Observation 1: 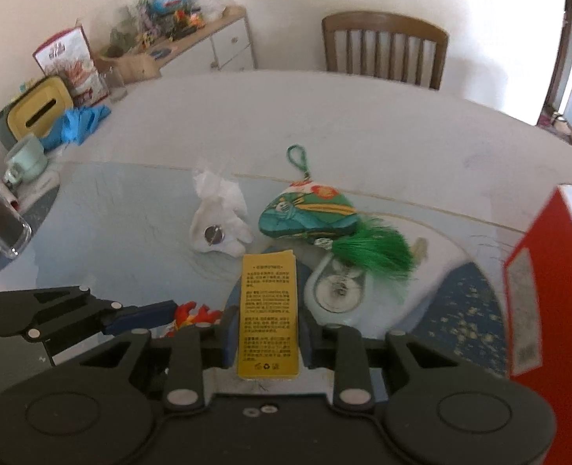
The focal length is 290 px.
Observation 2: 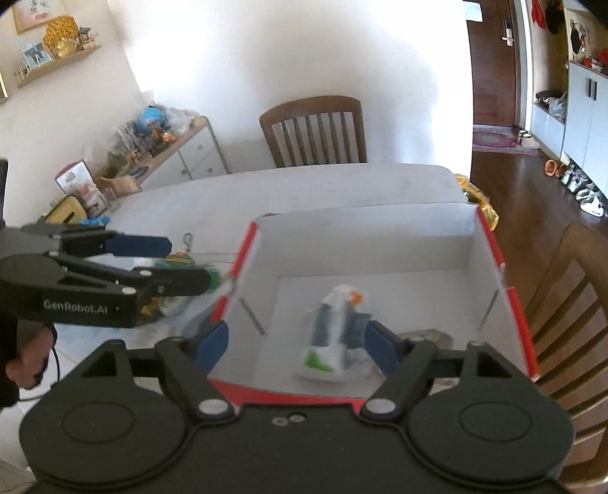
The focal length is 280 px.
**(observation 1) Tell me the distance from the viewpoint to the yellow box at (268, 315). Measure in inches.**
5.3

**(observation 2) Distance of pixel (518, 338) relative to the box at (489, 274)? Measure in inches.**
3.4

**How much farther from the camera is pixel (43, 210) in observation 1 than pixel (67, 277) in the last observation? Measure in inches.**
9.8

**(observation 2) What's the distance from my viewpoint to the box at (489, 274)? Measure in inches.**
9.4

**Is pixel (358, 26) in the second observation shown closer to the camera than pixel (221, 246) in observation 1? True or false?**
False

